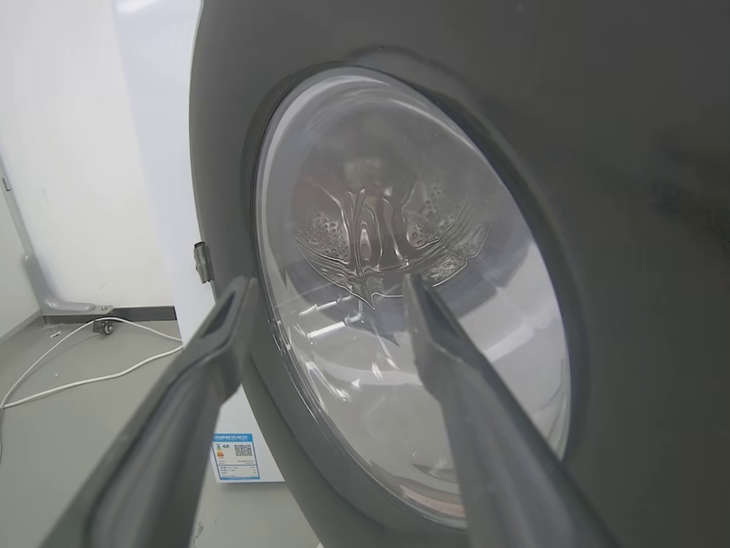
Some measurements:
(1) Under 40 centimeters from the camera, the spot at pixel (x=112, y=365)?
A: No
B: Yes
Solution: A
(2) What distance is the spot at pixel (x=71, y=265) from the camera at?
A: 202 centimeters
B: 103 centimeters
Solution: B
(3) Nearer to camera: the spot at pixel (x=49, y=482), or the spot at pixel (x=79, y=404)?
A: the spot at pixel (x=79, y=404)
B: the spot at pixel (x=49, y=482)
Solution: B
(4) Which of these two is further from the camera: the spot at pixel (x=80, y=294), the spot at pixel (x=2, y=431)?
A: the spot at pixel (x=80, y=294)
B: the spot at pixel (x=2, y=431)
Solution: A
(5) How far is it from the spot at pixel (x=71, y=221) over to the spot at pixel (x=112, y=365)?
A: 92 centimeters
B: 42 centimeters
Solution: B
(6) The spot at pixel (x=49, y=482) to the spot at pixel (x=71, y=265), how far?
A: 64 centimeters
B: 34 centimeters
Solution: A
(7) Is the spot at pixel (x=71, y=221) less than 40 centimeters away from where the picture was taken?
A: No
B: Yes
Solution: A
